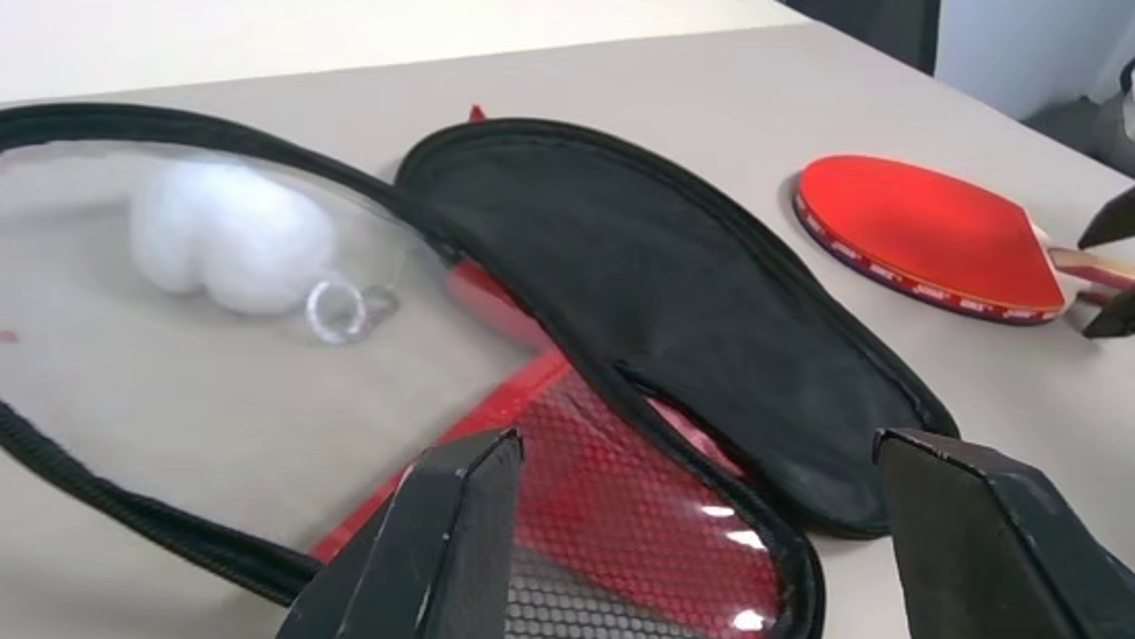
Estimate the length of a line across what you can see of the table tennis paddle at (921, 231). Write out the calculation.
Real size ≈ 15.3 cm
Edges: (796, 178), (1064, 293)
Size in the image = √((1064 − 796)² + (293 − 178)²) = 292 px
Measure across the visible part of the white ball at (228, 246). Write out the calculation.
Real size ≈ 4.6 cm
Edges: (213, 297), (251, 171)
Size in the image = √((251 − 213)² + (297 − 171)²) = 132 px
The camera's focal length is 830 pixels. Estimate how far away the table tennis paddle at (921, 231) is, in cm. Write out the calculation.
Distance from the camera = focal length × real size ÷ size in the image = 830 × 15.3 ÷ 292 = 43.5 cm
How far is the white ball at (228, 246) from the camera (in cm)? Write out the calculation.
Distance from the camera = focal length × real size ÷ size in the image = 830 × 4.6 ÷ 132 = 28.9 cm
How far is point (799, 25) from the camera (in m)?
0.751
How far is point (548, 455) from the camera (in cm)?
25.5
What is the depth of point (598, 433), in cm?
26.8
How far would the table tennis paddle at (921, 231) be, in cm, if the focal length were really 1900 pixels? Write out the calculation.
Distance from the camera = focal length × real size ÷ size in the image = 1900 × 15.3 ÷ 292 = 99.6 cm
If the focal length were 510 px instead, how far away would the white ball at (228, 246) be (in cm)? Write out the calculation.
Distance from the camera = focal length × real size ÷ size in the image = 510 × 4.6 ÷ 132 = 17.8 cm
